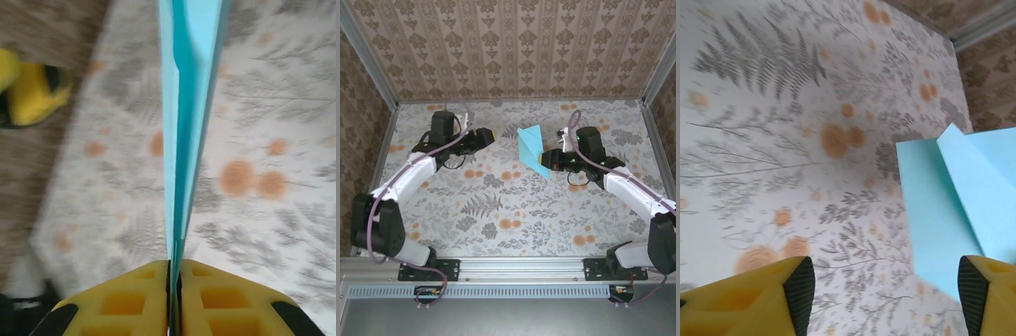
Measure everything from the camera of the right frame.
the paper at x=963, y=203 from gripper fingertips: 115 millimeters
